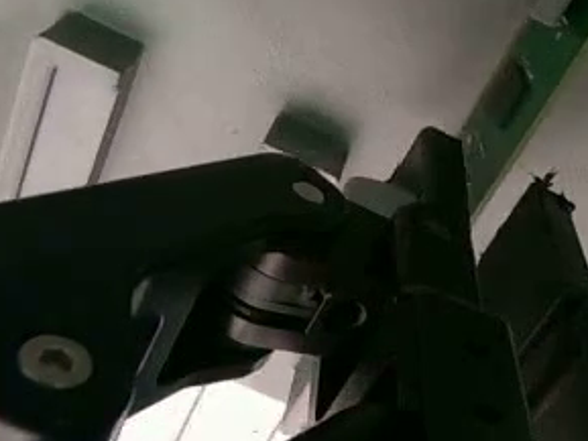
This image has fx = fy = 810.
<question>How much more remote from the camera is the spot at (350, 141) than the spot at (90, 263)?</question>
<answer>8.8 centimetres</answer>
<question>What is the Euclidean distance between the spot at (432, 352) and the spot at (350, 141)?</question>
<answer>9.4 centimetres</answer>
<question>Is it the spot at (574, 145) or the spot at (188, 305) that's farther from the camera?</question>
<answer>the spot at (574, 145)</answer>
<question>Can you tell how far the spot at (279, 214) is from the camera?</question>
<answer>10.5 centimetres</answer>
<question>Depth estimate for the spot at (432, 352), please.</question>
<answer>8.4 centimetres</answer>
